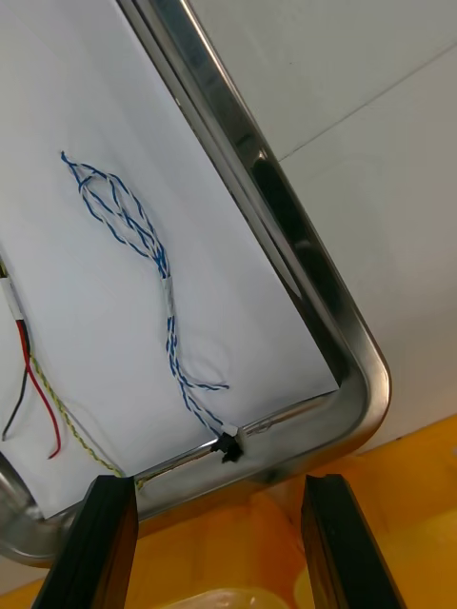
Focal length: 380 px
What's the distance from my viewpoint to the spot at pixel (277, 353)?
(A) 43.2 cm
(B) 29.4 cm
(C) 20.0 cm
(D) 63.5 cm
(C) 20.0 cm
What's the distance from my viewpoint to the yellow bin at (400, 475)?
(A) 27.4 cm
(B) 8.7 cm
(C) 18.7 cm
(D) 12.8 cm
(C) 18.7 cm
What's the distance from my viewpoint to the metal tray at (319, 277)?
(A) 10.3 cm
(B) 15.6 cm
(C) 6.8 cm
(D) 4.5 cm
(B) 15.6 cm
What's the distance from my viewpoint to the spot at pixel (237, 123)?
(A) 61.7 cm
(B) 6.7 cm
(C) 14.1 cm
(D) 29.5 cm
(C) 14.1 cm
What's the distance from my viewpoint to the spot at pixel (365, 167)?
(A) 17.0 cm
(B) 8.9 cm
(A) 17.0 cm
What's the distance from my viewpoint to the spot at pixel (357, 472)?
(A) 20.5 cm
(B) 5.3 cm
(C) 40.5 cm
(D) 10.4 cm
(A) 20.5 cm
